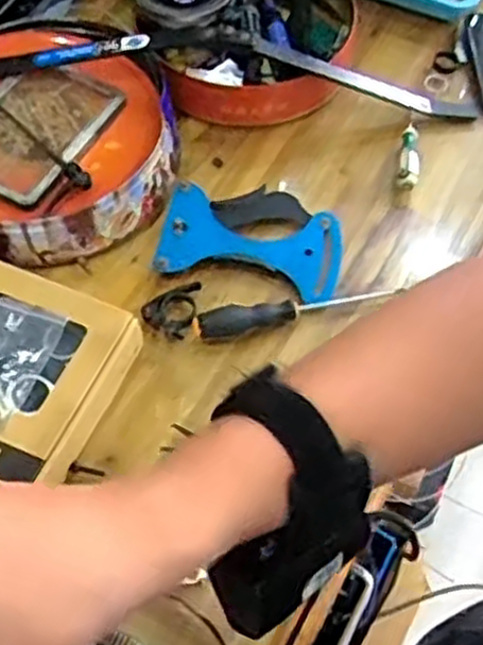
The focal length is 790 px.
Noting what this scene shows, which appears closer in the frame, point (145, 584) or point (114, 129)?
point (145, 584)

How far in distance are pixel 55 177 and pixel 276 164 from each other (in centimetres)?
29.0

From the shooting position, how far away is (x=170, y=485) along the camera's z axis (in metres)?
0.272

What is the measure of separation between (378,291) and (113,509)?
2.074 ft

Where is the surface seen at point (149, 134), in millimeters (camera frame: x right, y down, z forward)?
(-102, -208, 870)

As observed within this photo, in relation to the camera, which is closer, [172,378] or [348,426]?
[348,426]

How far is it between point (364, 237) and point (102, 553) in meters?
0.682

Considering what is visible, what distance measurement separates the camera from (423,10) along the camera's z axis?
1087 mm

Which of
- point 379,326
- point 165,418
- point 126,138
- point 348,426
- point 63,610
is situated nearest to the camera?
point 63,610

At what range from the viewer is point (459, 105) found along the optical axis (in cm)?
98.8

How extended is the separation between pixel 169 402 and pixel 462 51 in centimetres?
63.1

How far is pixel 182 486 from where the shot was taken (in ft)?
0.888

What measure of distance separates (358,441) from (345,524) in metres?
0.037

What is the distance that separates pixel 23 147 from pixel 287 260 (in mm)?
305

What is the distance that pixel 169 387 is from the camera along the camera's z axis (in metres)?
0.791

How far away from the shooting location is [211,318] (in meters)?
0.794

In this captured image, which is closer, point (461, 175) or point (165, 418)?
point (165, 418)

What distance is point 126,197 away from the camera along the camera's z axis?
823 millimetres

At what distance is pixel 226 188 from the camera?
95.3 centimetres

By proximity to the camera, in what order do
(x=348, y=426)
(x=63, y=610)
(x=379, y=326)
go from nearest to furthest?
(x=63, y=610) → (x=348, y=426) → (x=379, y=326)

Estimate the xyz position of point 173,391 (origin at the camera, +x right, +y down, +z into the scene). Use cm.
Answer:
(-6.7, 6.8, 78.8)

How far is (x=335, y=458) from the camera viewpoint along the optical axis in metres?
0.295

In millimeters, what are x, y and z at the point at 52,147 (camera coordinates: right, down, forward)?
(-204, -189, 856)
